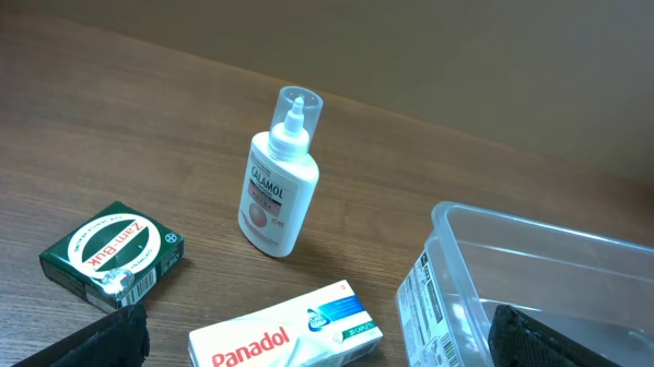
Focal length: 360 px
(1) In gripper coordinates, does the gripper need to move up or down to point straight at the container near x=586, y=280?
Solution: It's down in the gripper's frame.
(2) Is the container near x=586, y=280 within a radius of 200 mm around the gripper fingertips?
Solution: No.
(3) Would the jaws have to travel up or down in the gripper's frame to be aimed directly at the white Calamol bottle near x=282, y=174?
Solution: Move the gripper down.
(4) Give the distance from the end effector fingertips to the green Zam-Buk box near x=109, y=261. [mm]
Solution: The green Zam-Buk box near x=109, y=261 is 194 mm away.
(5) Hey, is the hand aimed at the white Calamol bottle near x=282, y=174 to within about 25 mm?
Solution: No.
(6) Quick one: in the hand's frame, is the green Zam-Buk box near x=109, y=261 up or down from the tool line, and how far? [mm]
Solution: The gripper should go 67 mm down.
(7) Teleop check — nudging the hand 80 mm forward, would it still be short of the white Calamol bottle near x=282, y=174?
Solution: Yes.
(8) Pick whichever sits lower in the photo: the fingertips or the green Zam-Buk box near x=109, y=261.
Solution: In the photo, the fingertips appear lower than the green Zam-Buk box near x=109, y=261.
